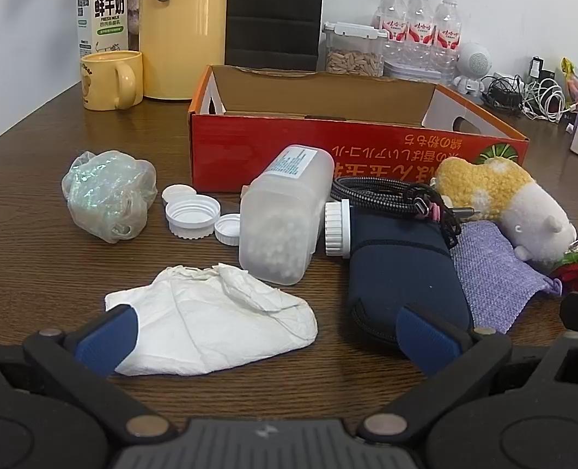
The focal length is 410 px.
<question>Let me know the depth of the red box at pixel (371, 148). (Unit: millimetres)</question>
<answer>about 337 millimetres</answer>
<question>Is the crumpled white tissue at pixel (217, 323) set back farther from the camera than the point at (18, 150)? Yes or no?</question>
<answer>no</answer>
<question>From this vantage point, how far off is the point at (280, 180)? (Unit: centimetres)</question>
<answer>about 23.4 centimetres</answer>
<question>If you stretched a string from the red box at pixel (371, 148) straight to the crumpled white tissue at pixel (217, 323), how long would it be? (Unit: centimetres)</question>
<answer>about 20.5 centimetres</answer>
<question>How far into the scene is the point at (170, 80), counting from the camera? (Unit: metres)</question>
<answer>about 0.564 metres</answer>
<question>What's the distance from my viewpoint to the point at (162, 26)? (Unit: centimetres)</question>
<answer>about 51.9 centimetres</answer>
